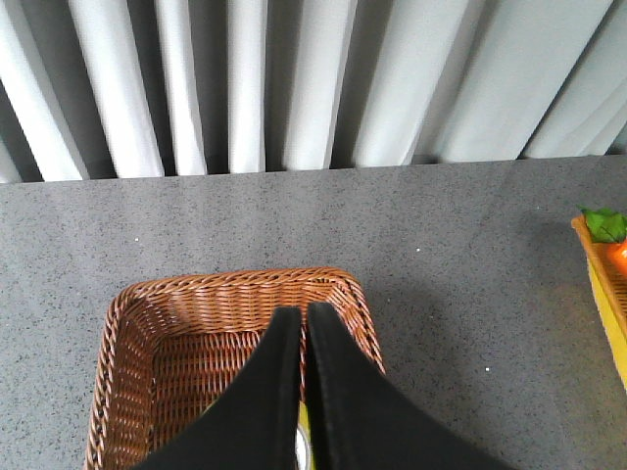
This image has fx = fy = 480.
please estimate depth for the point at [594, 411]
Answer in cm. About 49.1 centimetres
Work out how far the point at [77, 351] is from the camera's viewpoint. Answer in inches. About 18.9 inches
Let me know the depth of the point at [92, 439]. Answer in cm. About 36.8 centimetres
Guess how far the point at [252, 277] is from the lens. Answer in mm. About 477 millimetres
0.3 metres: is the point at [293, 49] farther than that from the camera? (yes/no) Yes
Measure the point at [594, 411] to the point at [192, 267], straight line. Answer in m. About 0.452 metres
